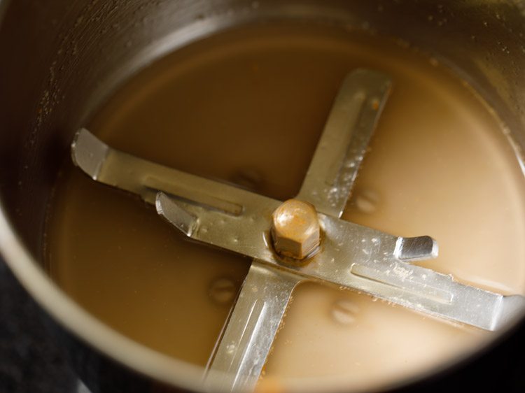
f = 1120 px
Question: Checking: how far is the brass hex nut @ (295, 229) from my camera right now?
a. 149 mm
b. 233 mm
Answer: b

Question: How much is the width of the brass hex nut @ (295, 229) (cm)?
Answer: 1.0 cm.

